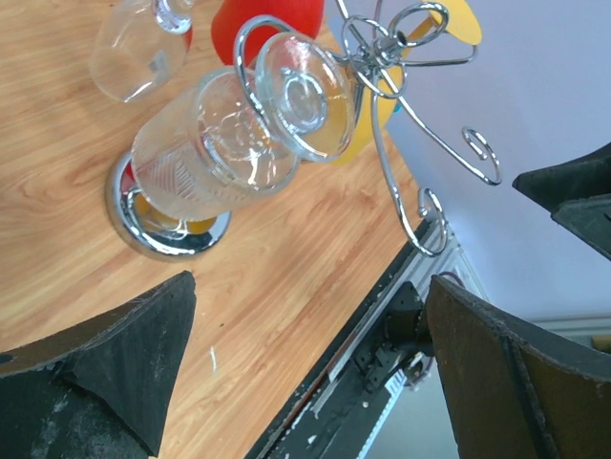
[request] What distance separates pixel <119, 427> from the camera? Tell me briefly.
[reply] Measured from the camera, pixel <119, 427> is 9 centimeters away.
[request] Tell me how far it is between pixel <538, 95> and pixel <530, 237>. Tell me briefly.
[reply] The actual distance between pixel <538, 95> and pixel <530, 237> is close to 27 centimeters.
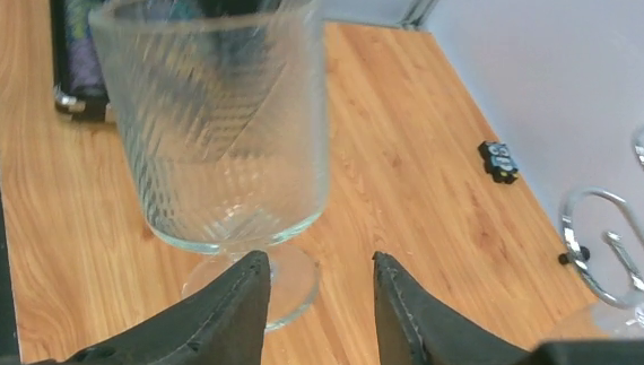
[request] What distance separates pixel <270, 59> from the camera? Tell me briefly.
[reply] Measured from the camera, pixel <270, 59> is 13 centimeters away.
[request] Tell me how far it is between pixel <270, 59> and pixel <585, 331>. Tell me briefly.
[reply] The actual distance between pixel <270, 59> and pixel <585, 331> is close to 67 centimeters.
